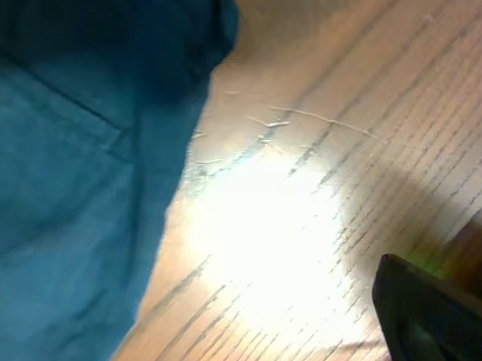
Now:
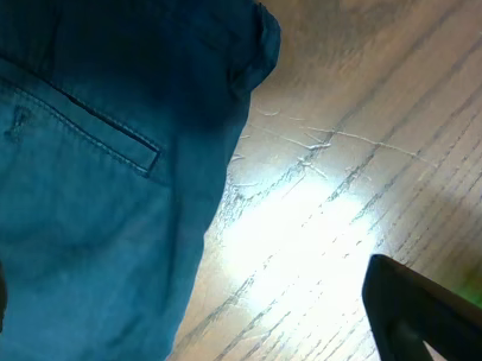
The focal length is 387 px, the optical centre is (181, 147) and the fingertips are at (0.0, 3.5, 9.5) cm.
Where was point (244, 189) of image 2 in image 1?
[206, 166]
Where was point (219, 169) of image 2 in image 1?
[179, 145]
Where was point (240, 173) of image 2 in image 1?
[203, 151]
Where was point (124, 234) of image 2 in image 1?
[88, 210]
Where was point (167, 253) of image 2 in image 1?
[130, 227]
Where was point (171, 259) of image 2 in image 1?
[134, 233]
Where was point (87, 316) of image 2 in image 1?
[53, 290]
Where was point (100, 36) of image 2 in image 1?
[63, 14]
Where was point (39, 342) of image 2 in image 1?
[6, 317]
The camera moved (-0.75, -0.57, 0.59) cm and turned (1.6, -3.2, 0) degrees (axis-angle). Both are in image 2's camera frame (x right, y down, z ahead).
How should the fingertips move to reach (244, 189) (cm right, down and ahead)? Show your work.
Same point in image 1: (206, 166)
Lens distortion: small
Corrected for the turn = (206, 166) rotated by (-1.6, 3.2, 0) degrees = (228, 177)
Disparity in x = 228 - 244 = -16 px
Pixels from centre = 228 - 181 = 47 px
Depth = (focal length * move right - pixels from centre * move ahead) / disparity = (387 * (-0.75) - 47 * 0.59) / (-16) = (-290.25 - 27.73) / (-16) = -317.98 / (-16) = 19.9 cm
Right of the camera = (x - centre x) * depth / focal length = (244 - 181) * 19.9 / 387 = 3.2 cm
Down from the camera = (y - centre y) * depth / focal length = (189 - 147) * 19.9 / 387 = 2.2 cm
From the fingertips = (right, down, depth) - fingertips = (3.2, 2.2, 19.9) - (0.0, 3.5, 9.5) = (3.2, -1.3, 10.4) cm
Would the fingertips close on that exact spot? no
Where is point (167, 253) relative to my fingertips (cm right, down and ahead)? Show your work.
Same point in image 1: (130, 227)
Lens distortion: small
Corrected for the turn = (130, 227) rotated by (-1.6, 3.2, 0) degrees = (152, 238)
Disparity in x = 152 - 167 = -15 px
Pixels from centre = 152 - 181 = -29 px
Depth = (focal length * move right - pixels from centre * move ahead) / disparity = (387 * (-0.75) - (-29) * 0.59) / (-15) = (-290.25 - (-17.11)) / (-15) = -273.14 / (-15) = 18.2 cm
Right of the camera = (x - centre x) * depth / focal length = (167 - 181) * 18.2 / 387 = -0.7 cm
Down from the camera = (y - centre y) * depth / focal length = (253 - 147) * 18.2 / 387 = 5.0 cm
From the fingertips = (right, down, depth) - fingertips = (-0.7, 5.0, 18.2) - (0.0, 3.5, 9.5) = (-0.7, 1.5, 8.7) cm
Would the fingertips close on that exact spot? no
